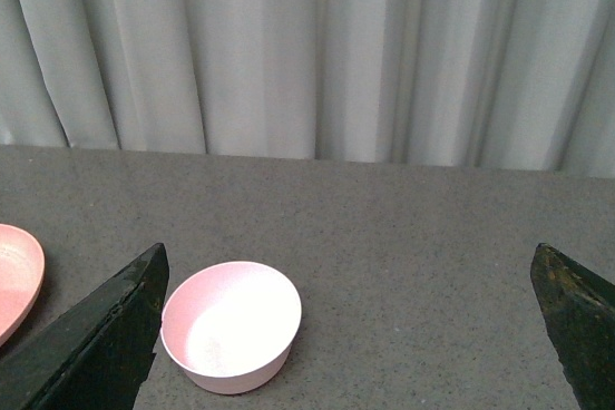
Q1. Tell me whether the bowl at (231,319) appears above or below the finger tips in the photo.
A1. The bowl at (231,319) appears below the finger tips in the photo.

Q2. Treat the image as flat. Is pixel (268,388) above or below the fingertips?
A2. In the image, pixel (268,388) is below the fingertips.

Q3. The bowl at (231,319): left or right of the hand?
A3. From what I can see, left.

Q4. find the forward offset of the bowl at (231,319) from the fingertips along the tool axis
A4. I'd say 220 mm.

